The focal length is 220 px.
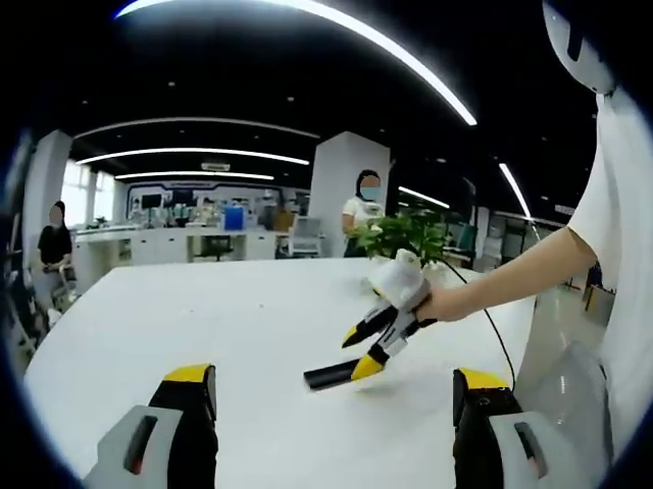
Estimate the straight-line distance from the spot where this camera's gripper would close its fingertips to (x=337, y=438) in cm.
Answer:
19.2

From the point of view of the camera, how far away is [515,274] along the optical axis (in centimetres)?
21.1

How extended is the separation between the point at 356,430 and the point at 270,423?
0.11 m

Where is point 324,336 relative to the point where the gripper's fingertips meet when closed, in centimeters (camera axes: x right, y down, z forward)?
(-2.5, 11.7, 34.0)

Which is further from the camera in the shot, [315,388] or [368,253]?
[368,253]

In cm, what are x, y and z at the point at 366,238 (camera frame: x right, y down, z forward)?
(10.8, -8.6, 78.8)

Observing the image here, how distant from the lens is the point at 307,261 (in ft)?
3.96

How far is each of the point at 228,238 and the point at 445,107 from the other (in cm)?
354.8

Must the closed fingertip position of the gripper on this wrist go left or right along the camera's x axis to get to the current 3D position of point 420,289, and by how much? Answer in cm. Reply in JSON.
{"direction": "right", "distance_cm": 11.8}

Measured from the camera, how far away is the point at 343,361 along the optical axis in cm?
38.0

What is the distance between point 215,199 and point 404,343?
481.3 cm

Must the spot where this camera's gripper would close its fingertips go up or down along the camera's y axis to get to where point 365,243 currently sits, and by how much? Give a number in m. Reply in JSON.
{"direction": "up", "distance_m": 0.117}

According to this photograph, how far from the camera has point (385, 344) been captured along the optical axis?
0.30 metres

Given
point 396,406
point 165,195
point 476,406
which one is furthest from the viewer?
point 165,195

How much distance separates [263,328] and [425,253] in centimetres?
59.1

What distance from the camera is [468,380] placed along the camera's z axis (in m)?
0.08

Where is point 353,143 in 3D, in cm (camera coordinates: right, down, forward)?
(23.2, -172.3, 277.6)

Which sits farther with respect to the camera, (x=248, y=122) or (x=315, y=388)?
(x=248, y=122)

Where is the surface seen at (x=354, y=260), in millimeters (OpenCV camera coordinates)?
(109, -11, 1371)

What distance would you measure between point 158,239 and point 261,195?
2961 millimetres

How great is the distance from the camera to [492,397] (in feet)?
0.20

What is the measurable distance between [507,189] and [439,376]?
15.743 feet

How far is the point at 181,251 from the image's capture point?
1.90 meters

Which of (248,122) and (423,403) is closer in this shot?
(423,403)

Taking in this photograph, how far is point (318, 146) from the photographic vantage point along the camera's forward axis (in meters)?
3.24

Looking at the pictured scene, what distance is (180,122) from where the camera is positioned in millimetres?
2039

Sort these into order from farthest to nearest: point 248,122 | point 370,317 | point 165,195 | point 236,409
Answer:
1. point 165,195
2. point 248,122
3. point 370,317
4. point 236,409
